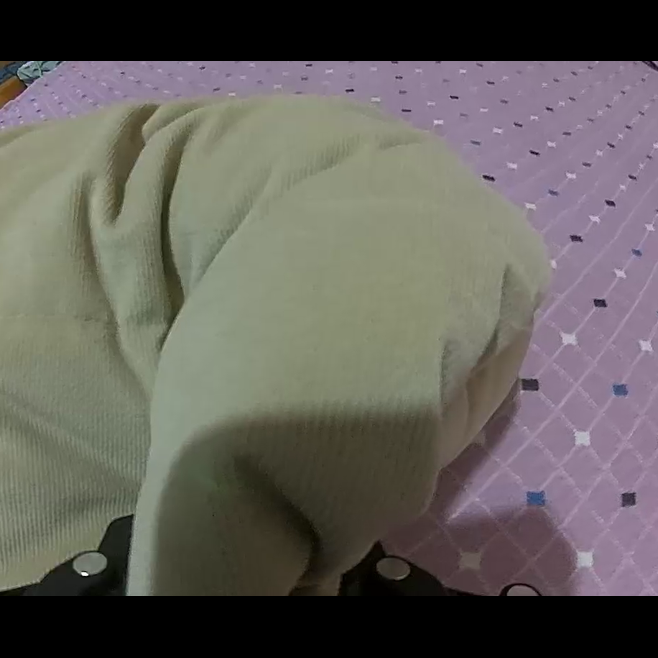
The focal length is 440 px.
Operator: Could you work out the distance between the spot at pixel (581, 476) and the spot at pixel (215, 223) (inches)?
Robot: 6.8 inches.
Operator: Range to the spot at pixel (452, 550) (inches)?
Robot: 5.9 inches.
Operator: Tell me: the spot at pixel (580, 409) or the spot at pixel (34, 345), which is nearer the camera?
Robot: The spot at pixel (34, 345).
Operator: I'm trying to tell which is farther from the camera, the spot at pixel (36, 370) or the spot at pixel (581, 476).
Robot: The spot at pixel (581, 476).
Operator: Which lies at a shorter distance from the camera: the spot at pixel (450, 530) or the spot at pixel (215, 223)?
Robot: The spot at pixel (215, 223).
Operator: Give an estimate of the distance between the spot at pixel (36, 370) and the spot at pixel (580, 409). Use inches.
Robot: 8.4 inches.
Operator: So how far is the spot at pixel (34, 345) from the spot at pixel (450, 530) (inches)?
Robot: 6.2 inches.
